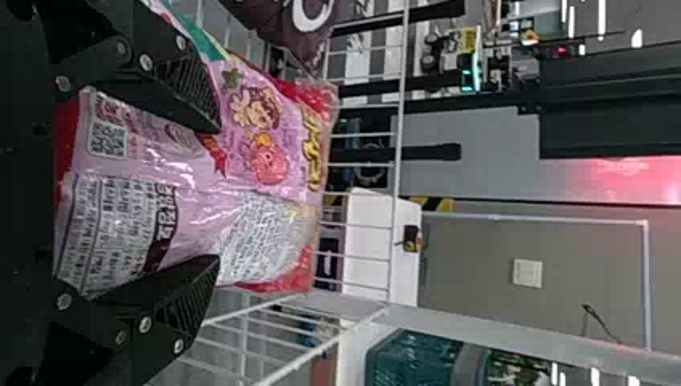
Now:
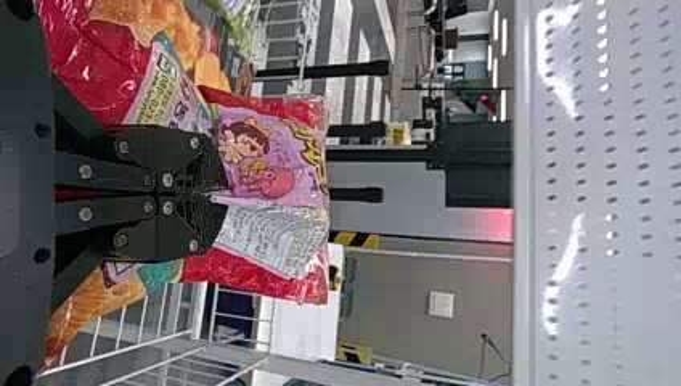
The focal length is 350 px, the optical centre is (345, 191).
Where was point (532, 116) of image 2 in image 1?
out of view
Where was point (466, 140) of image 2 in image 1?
[568, 76]
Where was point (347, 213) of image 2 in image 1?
[418, 175]
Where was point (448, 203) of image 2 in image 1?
[543, 154]
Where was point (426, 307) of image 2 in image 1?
[510, 277]
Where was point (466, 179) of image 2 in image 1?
[567, 123]
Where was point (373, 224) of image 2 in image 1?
[449, 187]
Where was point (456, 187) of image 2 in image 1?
[553, 134]
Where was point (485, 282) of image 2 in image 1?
[582, 247]
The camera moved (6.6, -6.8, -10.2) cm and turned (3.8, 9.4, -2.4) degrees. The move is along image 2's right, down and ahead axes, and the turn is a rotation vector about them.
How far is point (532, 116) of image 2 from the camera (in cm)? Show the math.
Same point in image 1: out of view, so can't triangulate
Depth ≈ 34.8 cm
